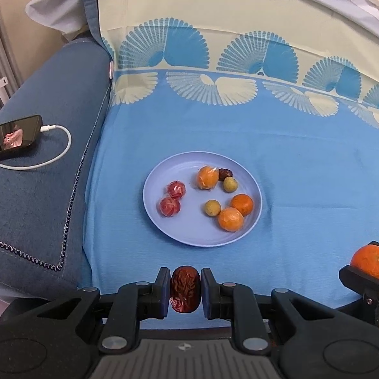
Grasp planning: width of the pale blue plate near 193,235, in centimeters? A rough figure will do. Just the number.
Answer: 20
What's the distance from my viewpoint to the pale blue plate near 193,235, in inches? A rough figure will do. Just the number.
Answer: 14
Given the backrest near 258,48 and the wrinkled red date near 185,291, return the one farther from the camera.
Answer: backrest
